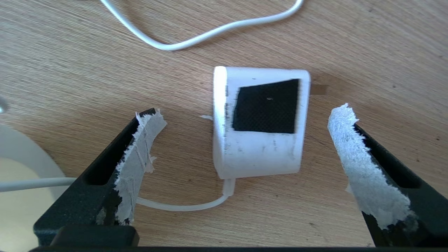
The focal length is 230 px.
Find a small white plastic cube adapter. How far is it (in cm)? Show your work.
Pixel: (260, 126)
Endpoints: (261, 175), (262, 68)
Apparent span = √((262 − 261)² + (175 − 68)²) = 107 px
Actual span ≈ 5.8 cm
Depth = focal length × actual span / apparent span = 230 × 5.8 / 107 = 12.5 cm
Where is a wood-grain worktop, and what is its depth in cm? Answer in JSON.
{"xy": [70, 70], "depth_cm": 12.3}
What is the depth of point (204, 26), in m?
0.130
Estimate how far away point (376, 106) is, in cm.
16.4
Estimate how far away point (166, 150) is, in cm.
14.2
